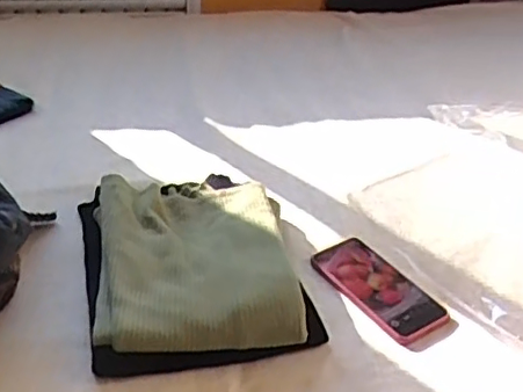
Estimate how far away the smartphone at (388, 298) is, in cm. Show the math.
Opposite edges: (330, 247), (429, 333)
Actual size across the line of sight ~ 16.0 cm
Size in pixels = sqrt((429 - 330)**2 + (333 - 247)**2) = 131 px
Focal length ~ 670 px
Depth = focal length * actual size / size in pixels = 670 * 16.0 / 131 = 81.8 cm
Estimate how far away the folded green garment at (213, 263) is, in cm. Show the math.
Opposite edges: (96, 298), (303, 298)
Actual size across the line of sight ~ 25.3 cm
Size in pixels = 303 - 96 = 207 px
Depth = focal length * actual size / size in pixels = 670 * 25.3 / 207 = 81.9 cm
